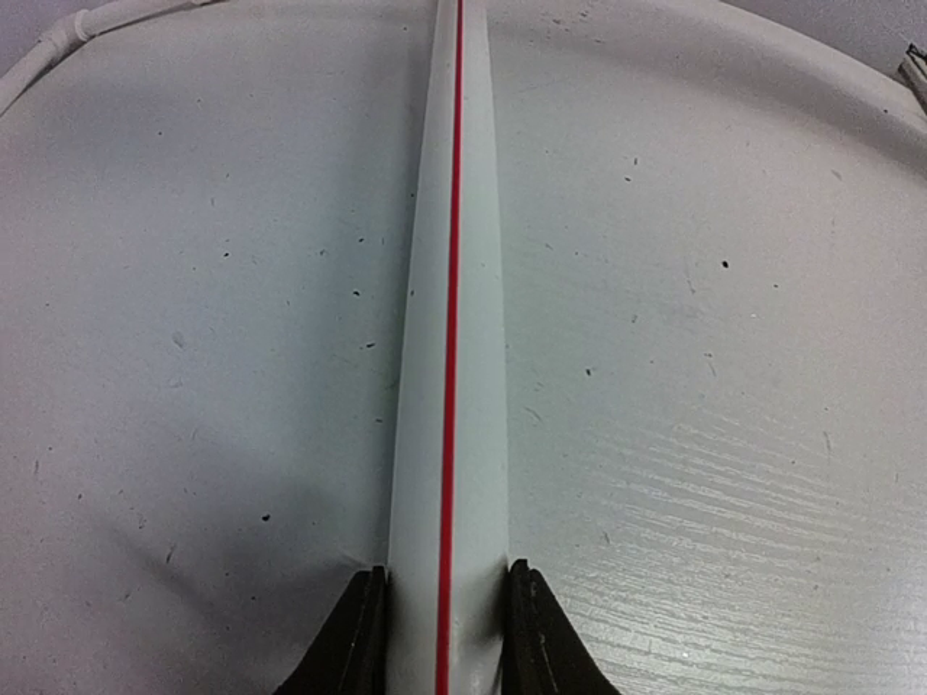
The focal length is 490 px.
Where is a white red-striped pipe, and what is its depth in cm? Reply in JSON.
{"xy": [449, 532], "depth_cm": 9.6}
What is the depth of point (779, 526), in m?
0.102
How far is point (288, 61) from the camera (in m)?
0.216
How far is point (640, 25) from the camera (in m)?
0.243
